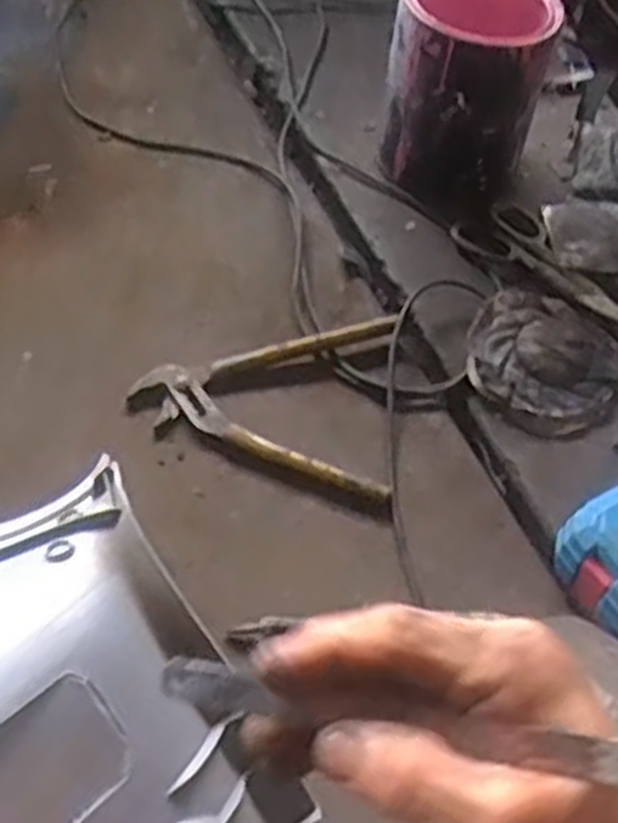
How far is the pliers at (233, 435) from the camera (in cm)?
85.6
